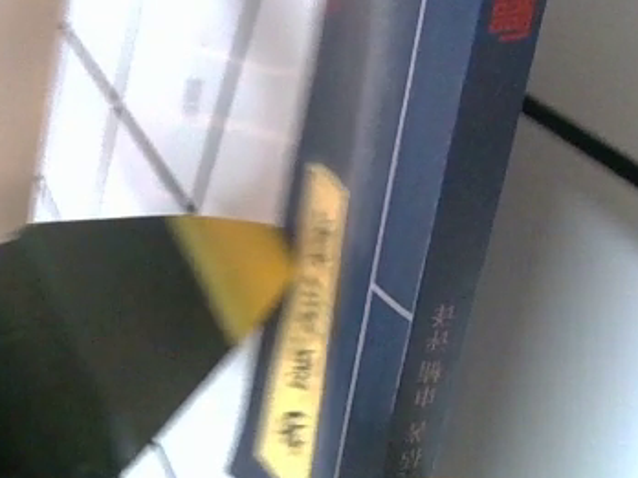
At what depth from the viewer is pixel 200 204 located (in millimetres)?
269

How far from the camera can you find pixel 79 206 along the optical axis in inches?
15.44

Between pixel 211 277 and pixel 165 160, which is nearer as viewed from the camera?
pixel 211 277

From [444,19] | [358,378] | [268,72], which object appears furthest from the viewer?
[268,72]

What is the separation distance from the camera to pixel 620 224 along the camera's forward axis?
0.129 metres

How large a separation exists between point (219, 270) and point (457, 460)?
0.238 ft

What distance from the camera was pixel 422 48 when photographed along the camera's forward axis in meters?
0.085

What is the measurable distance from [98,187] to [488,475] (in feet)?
0.885

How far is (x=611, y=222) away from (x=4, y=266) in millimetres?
126

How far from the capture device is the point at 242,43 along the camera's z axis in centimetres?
24.2

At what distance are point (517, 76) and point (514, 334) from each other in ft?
0.266

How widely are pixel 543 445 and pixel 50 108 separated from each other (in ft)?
1.251

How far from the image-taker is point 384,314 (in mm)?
92

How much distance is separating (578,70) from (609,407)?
6.2cm

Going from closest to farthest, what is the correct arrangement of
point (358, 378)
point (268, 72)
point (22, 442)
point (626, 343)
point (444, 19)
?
point (444, 19) < point (358, 378) < point (626, 343) < point (22, 442) < point (268, 72)

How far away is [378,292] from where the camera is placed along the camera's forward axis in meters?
0.094

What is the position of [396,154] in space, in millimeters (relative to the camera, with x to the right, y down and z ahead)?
(10, -10, 90)

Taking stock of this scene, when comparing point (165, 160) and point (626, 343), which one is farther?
point (165, 160)

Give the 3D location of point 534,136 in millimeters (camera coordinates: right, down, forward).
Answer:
(43, -20, 144)

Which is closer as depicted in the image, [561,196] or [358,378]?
[358,378]

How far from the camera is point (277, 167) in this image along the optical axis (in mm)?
225

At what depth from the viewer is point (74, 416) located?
152 millimetres

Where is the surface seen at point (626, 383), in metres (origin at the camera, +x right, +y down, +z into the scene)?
(0.054, 0.026, 0.127)
